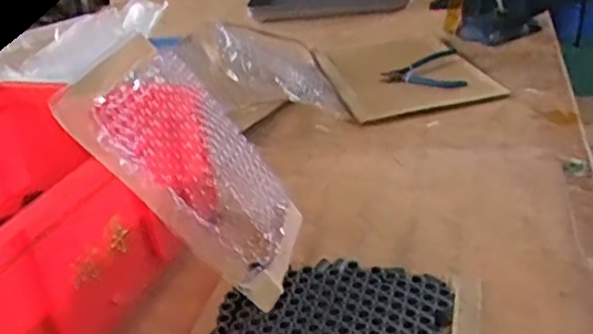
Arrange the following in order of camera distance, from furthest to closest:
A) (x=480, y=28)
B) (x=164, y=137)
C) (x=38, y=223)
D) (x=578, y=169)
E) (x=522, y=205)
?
1. (x=480, y=28)
2. (x=578, y=169)
3. (x=522, y=205)
4. (x=164, y=137)
5. (x=38, y=223)

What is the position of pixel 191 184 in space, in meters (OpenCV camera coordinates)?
(-0.091, 0.015, 0.550)

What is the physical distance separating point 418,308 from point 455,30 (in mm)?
938

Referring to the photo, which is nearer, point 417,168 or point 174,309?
point 174,309

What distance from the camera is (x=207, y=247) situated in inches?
20.63

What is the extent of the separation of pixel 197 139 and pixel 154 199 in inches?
3.49

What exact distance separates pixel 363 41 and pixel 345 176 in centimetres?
71.9

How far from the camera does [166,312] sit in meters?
0.59

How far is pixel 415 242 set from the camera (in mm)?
649

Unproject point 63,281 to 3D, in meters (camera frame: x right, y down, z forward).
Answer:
(-0.190, 0.093, 0.516)

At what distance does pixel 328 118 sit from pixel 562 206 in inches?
14.99

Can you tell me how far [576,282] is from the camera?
56.9 centimetres

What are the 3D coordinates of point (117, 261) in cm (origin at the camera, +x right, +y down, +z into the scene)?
(-16.4, 8.7, 58.2)

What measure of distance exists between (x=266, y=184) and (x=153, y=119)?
14.5 cm

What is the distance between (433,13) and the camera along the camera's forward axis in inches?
51.23

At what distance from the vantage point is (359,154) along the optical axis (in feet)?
2.71

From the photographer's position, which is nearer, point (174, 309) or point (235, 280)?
point (235, 280)

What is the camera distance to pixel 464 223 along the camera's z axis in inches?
25.98

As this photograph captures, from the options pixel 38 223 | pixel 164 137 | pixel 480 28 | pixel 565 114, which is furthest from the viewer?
pixel 480 28

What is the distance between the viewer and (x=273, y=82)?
0.95m

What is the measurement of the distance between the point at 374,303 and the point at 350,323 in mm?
30

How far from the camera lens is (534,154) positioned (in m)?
0.78

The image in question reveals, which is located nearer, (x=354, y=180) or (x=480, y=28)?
(x=354, y=180)
